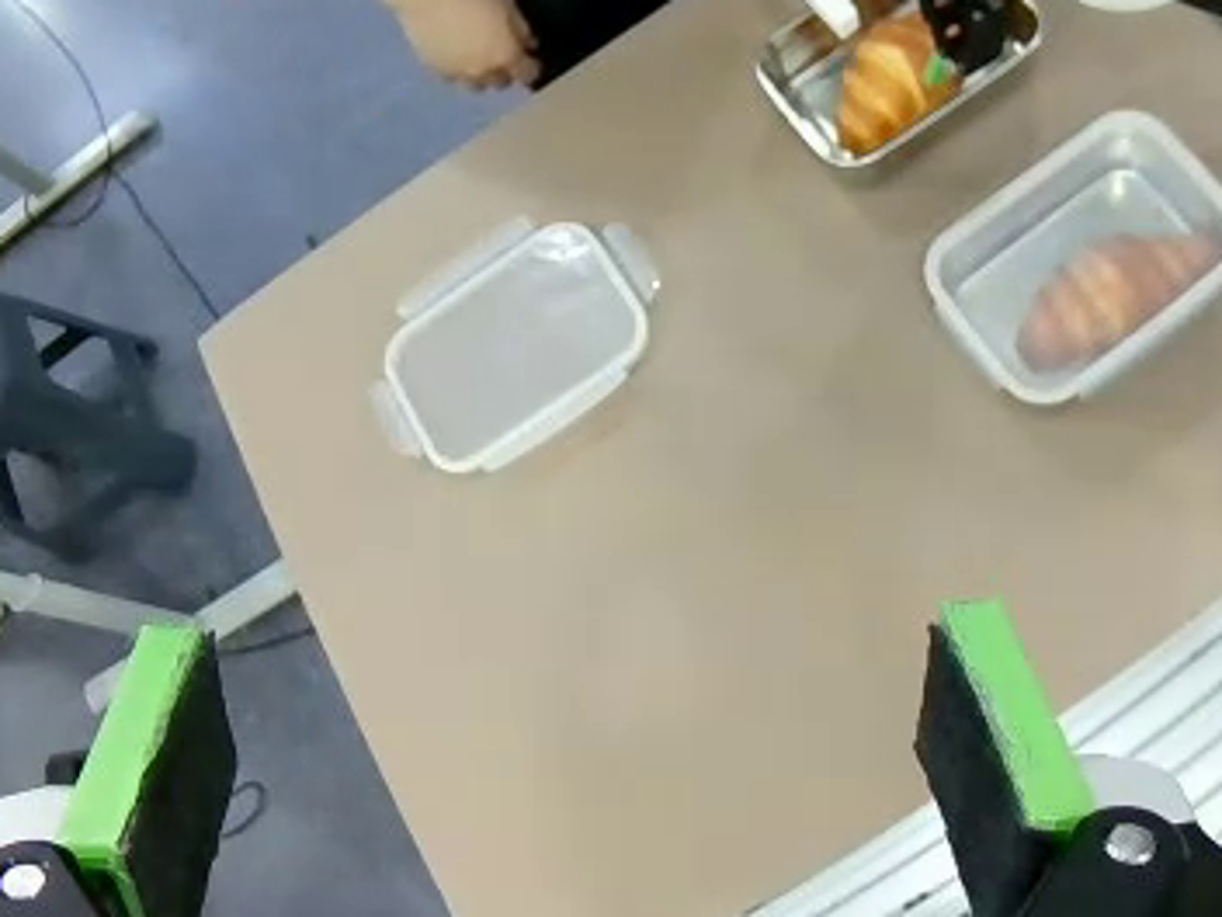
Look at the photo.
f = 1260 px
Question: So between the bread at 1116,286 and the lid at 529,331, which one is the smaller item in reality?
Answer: the bread

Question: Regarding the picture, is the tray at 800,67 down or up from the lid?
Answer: up

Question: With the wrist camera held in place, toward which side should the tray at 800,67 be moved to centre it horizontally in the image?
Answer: left

